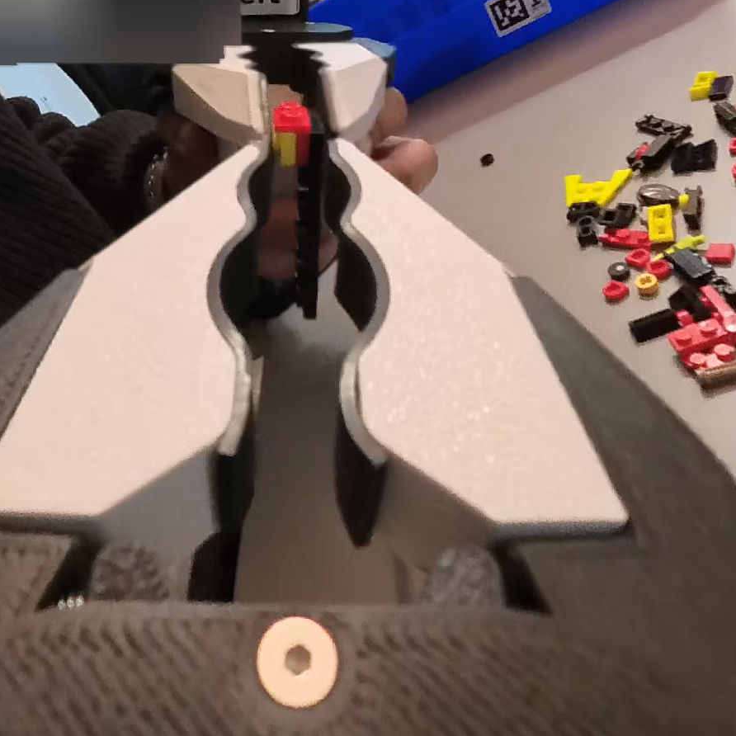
Which is farther away in this picture, the red brick at pixel (290, 123) or the point at (556, 85)? Answer: The point at (556, 85).
I want to know how far the point at (172, 675) is from the camera. Round it. Answer: Roughly 2 inches.
What's the as-the-crow-flies distance from the point at (73, 192) to the red brick at pixel (290, 123)? Round it. Answer: Roughly 9 inches.
Let me know the depth of the point at (120, 93). Round it. Answer: Roughly 35 inches.
camera to the point at (587, 304) distance pls
Round it. Answer: Roughly 11 inches.
Which is nearer to the camera, would you say: the point at (466, 527) or the point at (73, 192)? Answer: The point at (466, 527).
